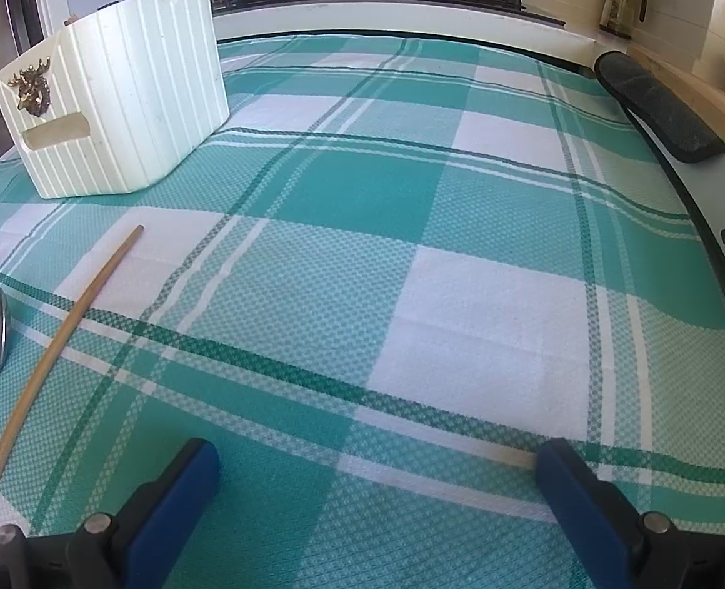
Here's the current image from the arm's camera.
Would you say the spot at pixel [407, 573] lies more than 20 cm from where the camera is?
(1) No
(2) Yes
1
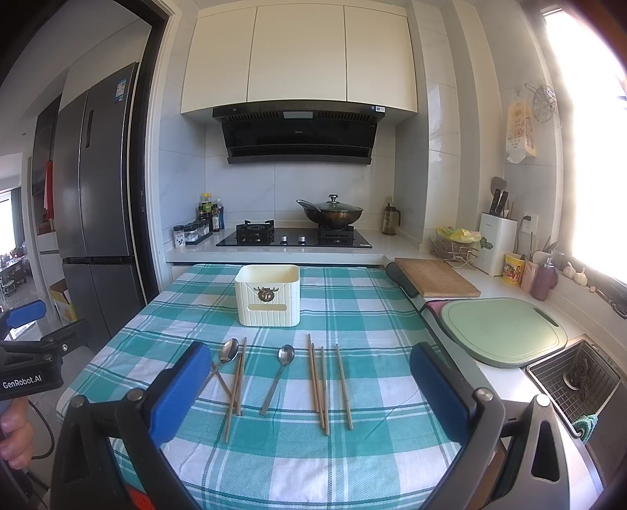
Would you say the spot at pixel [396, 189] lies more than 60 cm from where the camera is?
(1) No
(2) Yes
2
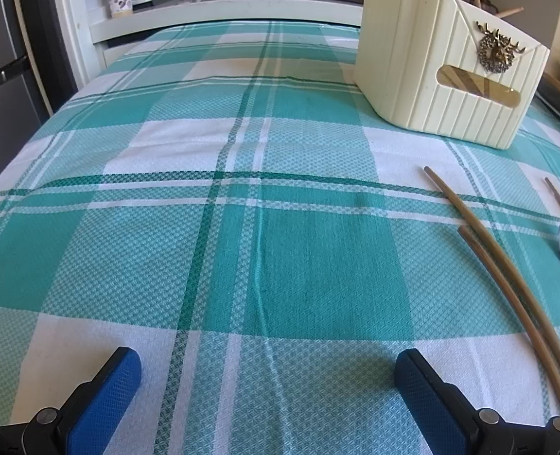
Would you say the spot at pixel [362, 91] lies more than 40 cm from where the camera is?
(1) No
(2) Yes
1
